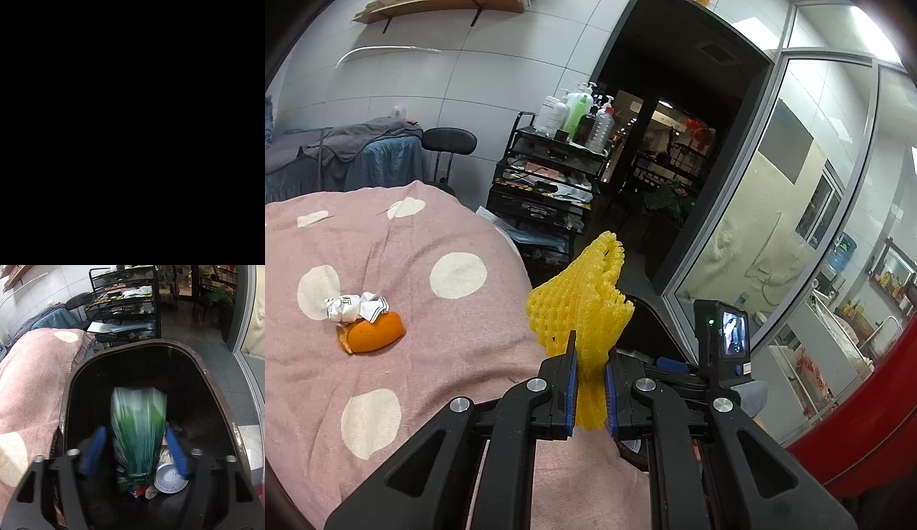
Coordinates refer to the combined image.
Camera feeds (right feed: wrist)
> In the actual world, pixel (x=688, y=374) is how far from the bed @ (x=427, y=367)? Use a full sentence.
distance from pixel (x=688, y=374) to the bed @ (x=427, y=367) is roughly 23.0 centimetres
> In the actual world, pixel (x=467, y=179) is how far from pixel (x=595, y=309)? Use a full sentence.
distance from pixel (x=467, y=179) to pixel (x=595, y=309) is roughly 139.9 centimetres
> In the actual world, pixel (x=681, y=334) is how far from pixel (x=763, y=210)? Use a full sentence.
distance from pixel (x=681, y=334) to pixel (x=763, y=210) is roughly 107.8 centimetres
